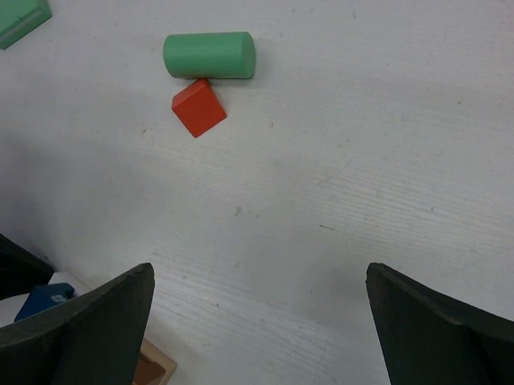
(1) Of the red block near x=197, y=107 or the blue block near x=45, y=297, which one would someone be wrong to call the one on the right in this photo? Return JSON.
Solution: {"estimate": "the blue block"}
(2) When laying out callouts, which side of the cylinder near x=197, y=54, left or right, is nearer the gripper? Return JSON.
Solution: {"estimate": "right"}
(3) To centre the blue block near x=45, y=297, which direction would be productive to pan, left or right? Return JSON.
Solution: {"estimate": "left"}
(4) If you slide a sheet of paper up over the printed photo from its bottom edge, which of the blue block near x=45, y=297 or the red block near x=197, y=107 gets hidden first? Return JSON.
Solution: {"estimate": "the blue block"}
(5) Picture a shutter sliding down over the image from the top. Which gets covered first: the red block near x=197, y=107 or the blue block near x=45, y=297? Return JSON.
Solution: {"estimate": "the red block"}
